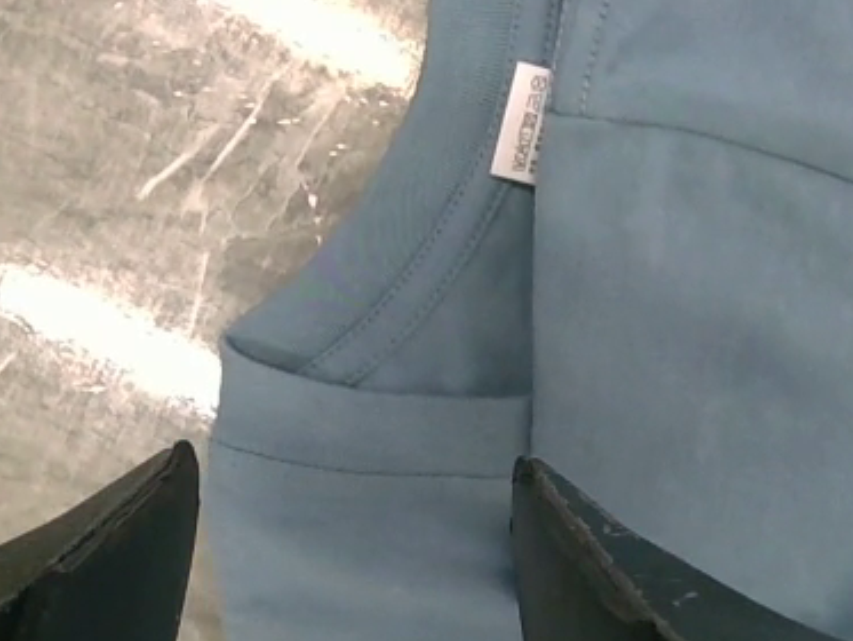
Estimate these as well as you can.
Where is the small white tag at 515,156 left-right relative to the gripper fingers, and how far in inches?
Right: 1.3 in
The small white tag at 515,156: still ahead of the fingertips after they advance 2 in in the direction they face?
Yes
